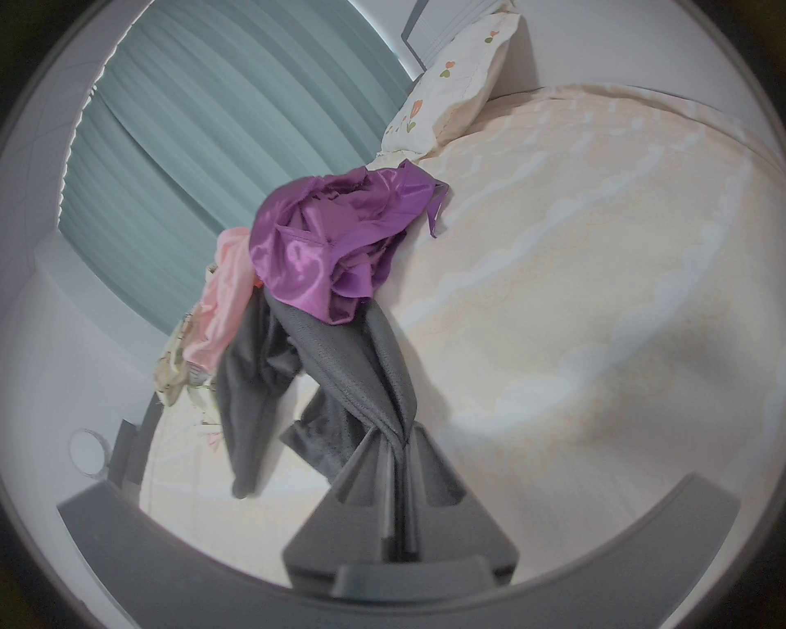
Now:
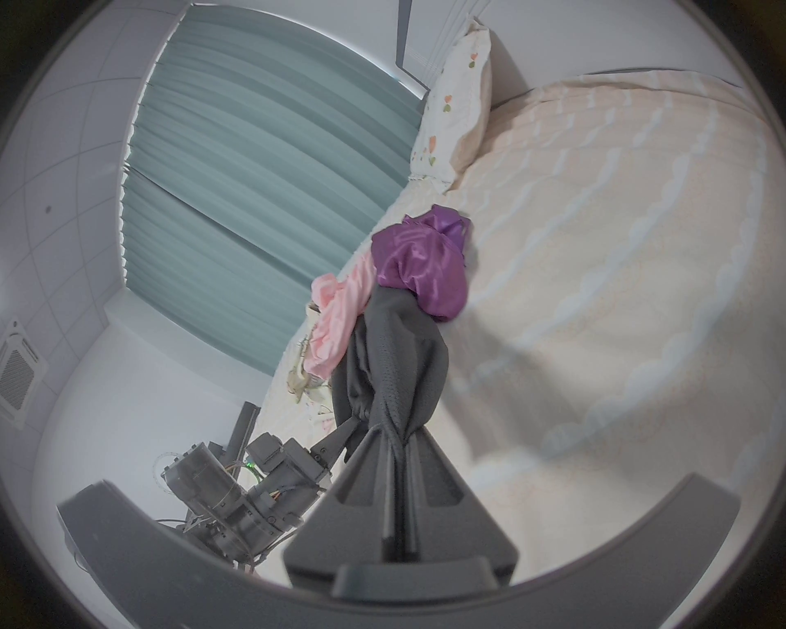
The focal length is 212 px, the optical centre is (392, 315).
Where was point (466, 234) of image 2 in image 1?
[441, 198]
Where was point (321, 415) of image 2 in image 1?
[205, 426]
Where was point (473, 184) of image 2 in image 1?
[457, 153]
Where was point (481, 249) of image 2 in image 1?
[466, 215]
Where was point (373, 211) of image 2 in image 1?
hidden
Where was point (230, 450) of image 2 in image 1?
[143, 431]
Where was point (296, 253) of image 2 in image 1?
[237, 215]
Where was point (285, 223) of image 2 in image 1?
[231, 179]
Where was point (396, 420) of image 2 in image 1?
on the gripper
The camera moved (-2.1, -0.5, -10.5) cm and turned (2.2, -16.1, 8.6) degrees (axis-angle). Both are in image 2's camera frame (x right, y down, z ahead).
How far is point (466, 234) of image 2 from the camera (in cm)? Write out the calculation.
Same point in image 1: (441, 198)
Lens distortion: too large to triangulate
Depth by eye ≈ 28.9 cm
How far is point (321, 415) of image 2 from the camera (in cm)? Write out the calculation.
Same point in image 1: (205, 426)
Lens distortion: too large to triangulate
Depth by eye ≈ 33.8 cm
